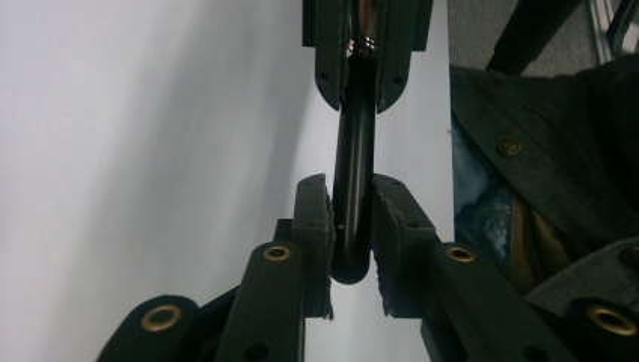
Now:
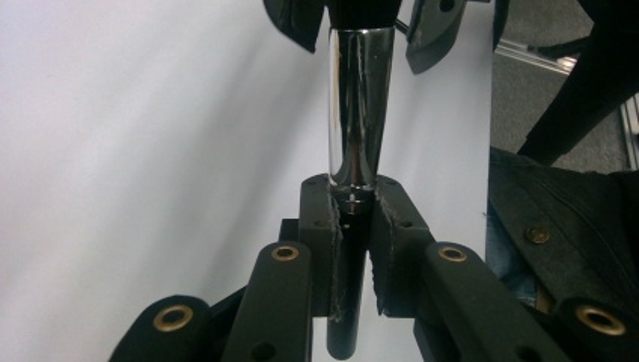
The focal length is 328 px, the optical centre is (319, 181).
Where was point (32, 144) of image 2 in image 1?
out of view
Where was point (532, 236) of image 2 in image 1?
[505, 149]
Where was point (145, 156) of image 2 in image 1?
[90, 138]
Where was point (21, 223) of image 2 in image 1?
out of view
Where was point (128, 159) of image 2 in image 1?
[73, 144]
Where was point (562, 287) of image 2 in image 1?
[537, 193]
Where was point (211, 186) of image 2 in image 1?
[168, 157]
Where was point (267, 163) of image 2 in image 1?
[222, 123]
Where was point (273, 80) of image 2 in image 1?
[212, 31]
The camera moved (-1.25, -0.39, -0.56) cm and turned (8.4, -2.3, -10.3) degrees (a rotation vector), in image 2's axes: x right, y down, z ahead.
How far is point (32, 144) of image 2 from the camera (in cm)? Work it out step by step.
Same point in image 1: out of view, so can't triangulate
Estimated depth ≈ 19.5 cm
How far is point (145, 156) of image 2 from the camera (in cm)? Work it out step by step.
Same point in image 1: (90, 138)
Lens distortion: small
Without the rotation = (90, 138) rotated by (-8.4, 2.3, 10.3) degrees = (119, 149)
Parallax in x = 119 - 145 = -26 px
Pixels from centre = 119 - 319 = -200 px
Depth = (focal length · move right - pixels from centre · move ahead) / parallax = (328 · (-1.25) - (-200) · (-0.56)) / (-26) = (-410 - 112) / (-26) = -522 / (-26) = 20.1 cm
